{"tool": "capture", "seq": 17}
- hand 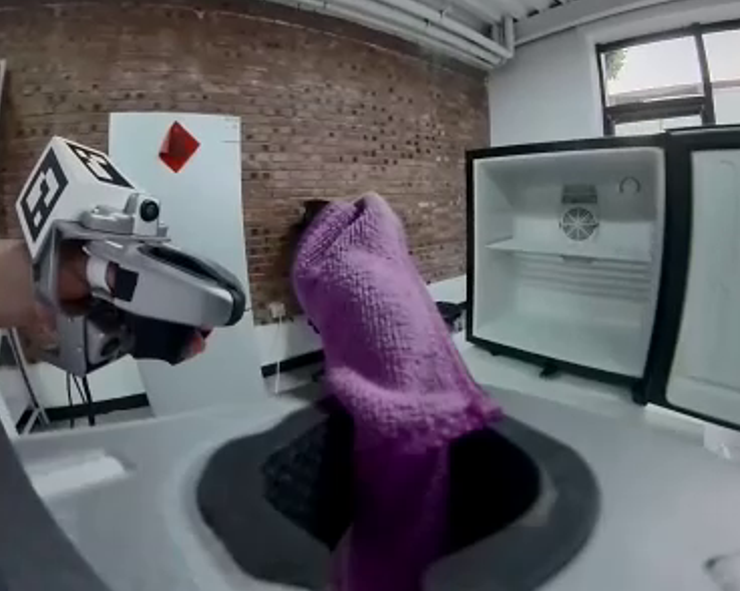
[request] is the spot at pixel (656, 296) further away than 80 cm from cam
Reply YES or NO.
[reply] NO
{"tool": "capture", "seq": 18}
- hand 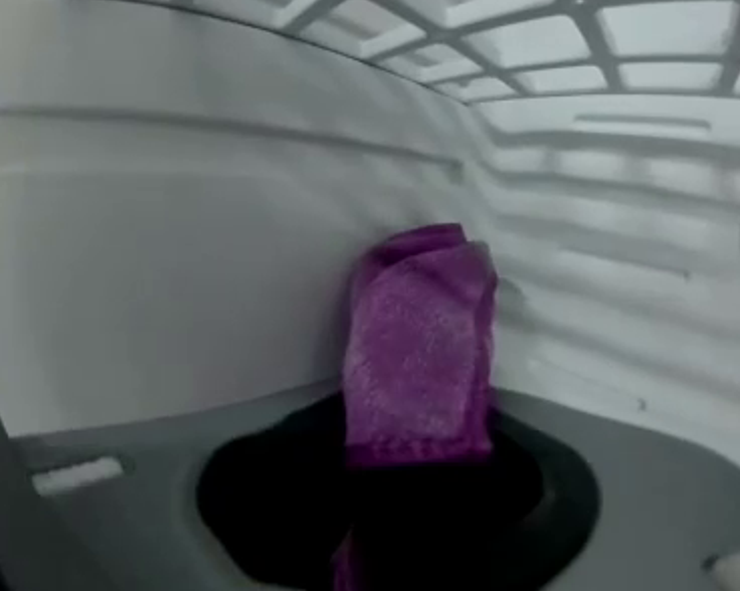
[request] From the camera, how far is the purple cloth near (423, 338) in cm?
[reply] Around 8.3 cm
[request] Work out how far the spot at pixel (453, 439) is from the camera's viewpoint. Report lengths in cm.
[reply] Around 8.0 cm
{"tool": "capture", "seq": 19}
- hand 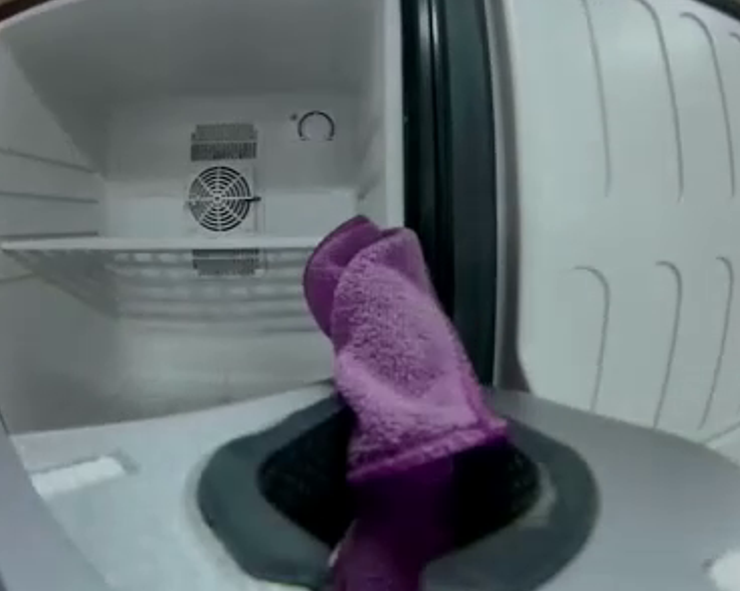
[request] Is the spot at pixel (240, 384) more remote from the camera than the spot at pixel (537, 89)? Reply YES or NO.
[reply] YES
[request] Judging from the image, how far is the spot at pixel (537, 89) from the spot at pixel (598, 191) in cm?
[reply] Around 4.9 cm
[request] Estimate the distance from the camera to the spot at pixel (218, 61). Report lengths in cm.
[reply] Around 23.2 cm
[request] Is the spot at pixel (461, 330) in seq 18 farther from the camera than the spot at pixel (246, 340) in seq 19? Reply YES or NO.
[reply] NO
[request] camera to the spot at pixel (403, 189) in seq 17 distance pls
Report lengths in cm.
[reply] Around 228.5 cm
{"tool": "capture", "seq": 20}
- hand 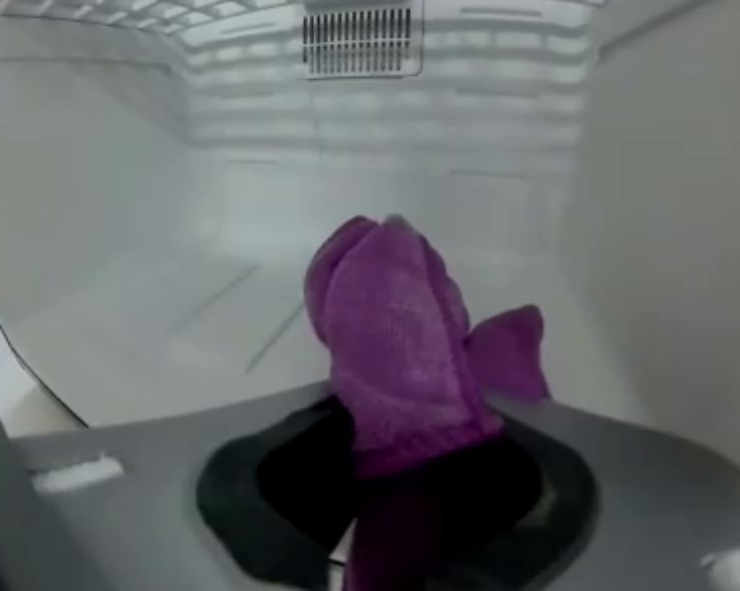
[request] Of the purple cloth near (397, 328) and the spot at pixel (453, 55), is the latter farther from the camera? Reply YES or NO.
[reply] YES
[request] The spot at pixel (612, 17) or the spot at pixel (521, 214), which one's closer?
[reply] The spot at pixel (612, 17)
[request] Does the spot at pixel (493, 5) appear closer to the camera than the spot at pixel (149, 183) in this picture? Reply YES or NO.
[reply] YES
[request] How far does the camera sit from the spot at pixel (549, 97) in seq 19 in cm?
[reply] Around 8.8 cm
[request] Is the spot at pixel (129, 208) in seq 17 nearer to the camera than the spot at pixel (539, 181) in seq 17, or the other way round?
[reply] The spot at pixel (129, 208) in seq 17
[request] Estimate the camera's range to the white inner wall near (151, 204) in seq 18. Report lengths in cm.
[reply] Around 6.5 cm
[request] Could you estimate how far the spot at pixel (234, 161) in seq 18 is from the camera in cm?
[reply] Around 7.3 cm
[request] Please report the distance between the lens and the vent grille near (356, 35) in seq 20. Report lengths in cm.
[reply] Around 17.1 cm
